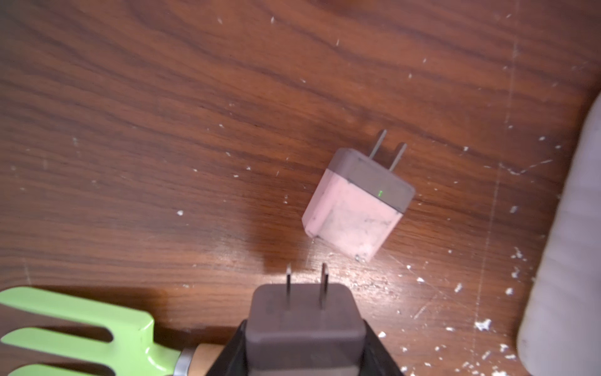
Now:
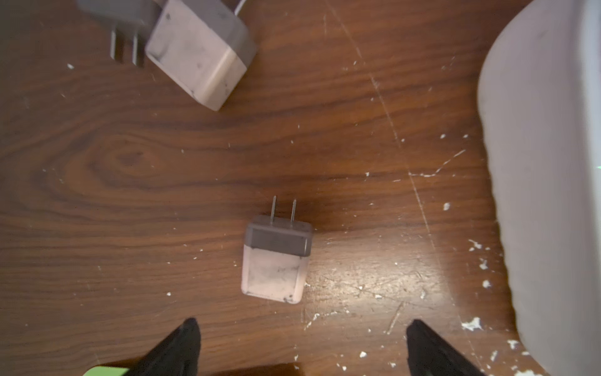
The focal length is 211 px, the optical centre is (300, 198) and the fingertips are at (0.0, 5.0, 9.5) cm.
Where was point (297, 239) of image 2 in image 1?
[404, 190]
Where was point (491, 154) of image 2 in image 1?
[577, 173]
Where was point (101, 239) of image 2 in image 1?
[94, 99]
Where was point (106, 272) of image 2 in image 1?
[85, 152]
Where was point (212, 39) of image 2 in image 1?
out of view
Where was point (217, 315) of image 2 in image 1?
[238, 256]
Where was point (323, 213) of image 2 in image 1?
[406, 174]
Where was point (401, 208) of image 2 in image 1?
[477, 197]
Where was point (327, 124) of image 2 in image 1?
[453, 74]
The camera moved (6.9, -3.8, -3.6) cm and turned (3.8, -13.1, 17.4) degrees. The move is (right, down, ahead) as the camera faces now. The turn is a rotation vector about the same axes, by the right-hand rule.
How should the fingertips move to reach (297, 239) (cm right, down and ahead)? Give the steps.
Same point in image 1: (404, 190)
Lens distortion: small
Without the rotation = (404, 190) rotated by (-3.8, 13.1, -17.4) degrees = (465, 160)
Parallax in x = 465 - 297 = 168 px
Pixels from centre = 465 - 300 = 165 px
Depth = (focal length * move right - pixels from centre * move ahead) / parallax = (211 * 6.9 - 165 * (-3.6)) / 168 = (1455.9 - (-594)) / 168 = 2049.9 / 168 = 12.2 cm
Right of the camera: about -0.2 cm
Down from the camera: about 2.2 cm
From the fingertips = (right, down, depth) - fingertips = (-0.2, 2.2, 12.2) - (0.0, 5.0, 9.5) = (-0.2, -2.8, 2.7) cm
Between the fingers? no
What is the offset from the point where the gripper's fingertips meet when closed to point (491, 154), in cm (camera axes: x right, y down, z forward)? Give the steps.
Same point in image 1: (577, 173)
Lens distortion: small
Without the rotation = (577, 173) rotated by (-3.8, 13.1, -17.4) degrees = (725, 54)
Parallax in x = 725 - 491 = 234 px
Pixels from centre = 725 - 300 = 425 px
Depth = (focal length * move right - pixels from centre * move ahead) / parallax = (211 * 6.9 - 425 * (-3.6)) / 234 = (1455.9 - (-1530)) / 234 = 2985.9 / 234 = 12.8 cm
Right of the camera = (x - centre x) * depth / focal length = (491 - 300) * 12.8 / 211 = 11.6 cm
Down from the camera = (y - centre y) * depth / focal length = (154 - 198) * 12.8 / 211 = -2.7 cm
From the fingertips = (right, down, depth) - fingertips = (11.6, -2.7, 12.8) - (0.0, 5.0, 9.5) = (11.6, -7.7, 3.3) cm
Between the fingers? no
